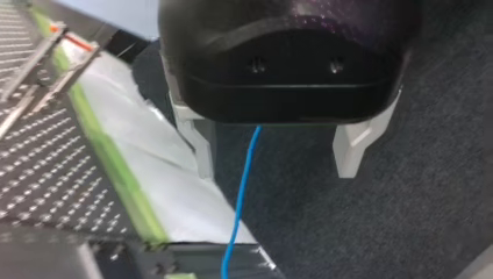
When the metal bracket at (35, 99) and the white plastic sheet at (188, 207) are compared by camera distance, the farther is the white plastic sheet.
